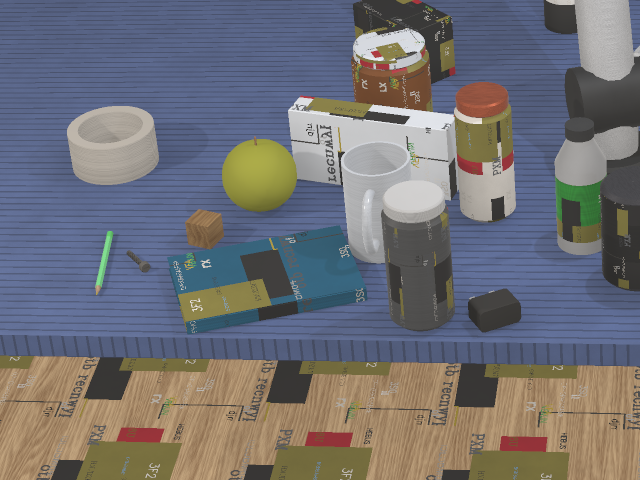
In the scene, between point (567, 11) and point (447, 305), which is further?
point (567, 11)

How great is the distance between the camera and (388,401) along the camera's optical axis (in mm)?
3678

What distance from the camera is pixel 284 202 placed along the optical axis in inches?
96.55

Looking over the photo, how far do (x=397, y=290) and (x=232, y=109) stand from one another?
21.04 inches

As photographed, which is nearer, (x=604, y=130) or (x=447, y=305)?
(x=447, y=305)

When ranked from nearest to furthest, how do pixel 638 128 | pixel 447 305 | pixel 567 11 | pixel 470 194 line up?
1. pixel 447 305
2. pixel 470 194
3. pixel 638 128
4. pixel 567 11

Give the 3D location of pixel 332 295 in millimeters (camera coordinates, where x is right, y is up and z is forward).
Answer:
(13, -57, 2281)

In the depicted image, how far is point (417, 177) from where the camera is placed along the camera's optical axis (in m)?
2.45

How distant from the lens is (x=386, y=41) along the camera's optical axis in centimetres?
249.9

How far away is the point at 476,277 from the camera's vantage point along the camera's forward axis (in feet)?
7.58

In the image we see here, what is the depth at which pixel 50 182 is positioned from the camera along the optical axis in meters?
2.56

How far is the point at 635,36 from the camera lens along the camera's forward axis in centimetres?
273.9

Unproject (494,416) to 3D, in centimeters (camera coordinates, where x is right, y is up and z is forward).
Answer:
(28.5, -28.9, 361.7)

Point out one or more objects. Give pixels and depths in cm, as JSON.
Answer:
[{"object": "box", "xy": [371, 123], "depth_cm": 243.3}, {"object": "pencil", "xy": [104, 261], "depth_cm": 239.1}]

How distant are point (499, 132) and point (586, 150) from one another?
0.356 ft

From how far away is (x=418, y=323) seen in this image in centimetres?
222.5

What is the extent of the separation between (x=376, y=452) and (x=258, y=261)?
126.8 cm

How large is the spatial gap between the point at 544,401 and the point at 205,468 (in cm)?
56.8
